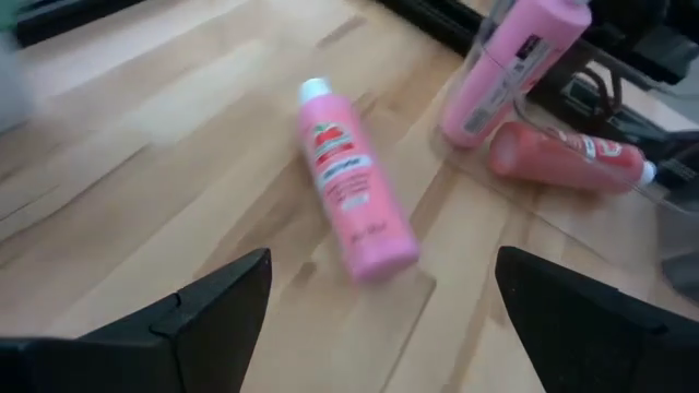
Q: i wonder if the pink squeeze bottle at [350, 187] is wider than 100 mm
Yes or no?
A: No.
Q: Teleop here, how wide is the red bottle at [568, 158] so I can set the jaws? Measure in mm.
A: 48 mm.
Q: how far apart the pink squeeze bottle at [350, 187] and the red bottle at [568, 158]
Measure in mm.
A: 208 mm.
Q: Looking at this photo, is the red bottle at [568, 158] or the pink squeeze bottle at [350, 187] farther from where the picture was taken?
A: The red bottle.
